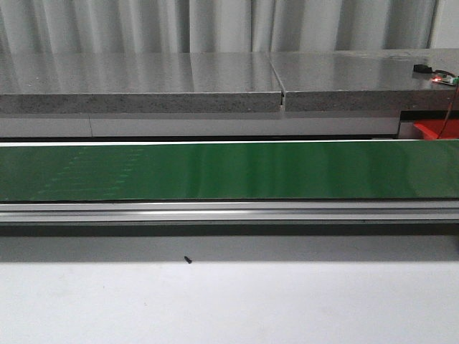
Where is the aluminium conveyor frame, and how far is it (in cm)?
(338, 211), 34.5 cm
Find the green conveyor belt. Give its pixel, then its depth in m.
(410, 169), 0.388 m
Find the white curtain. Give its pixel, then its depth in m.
(27, 26), 1.271 m
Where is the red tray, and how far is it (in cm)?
(430, 127), 66.1 cm
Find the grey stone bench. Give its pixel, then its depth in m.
(346, 93), 0.634 m
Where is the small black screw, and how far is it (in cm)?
(189, 261), 36.1 cm
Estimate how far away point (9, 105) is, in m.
0.668
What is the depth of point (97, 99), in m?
0.656
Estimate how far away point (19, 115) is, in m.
0.688
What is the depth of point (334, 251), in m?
0.371
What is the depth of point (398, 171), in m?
0.385
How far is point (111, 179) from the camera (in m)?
0.383
